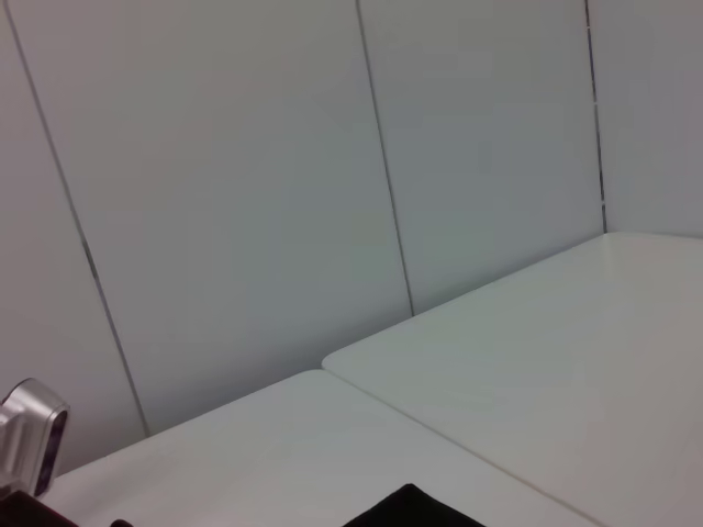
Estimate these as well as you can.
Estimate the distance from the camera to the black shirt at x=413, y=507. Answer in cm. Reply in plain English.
The distance from the camera to the black shirt at x=413, y=507 is 53.0 cm.

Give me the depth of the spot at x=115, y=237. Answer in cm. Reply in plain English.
The camera sees the spot at x=115, y=237 at a depth of 76.1 cm.

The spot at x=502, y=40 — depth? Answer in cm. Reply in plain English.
The spot at x=502, y=40 is at a depth of 94.6 cm.

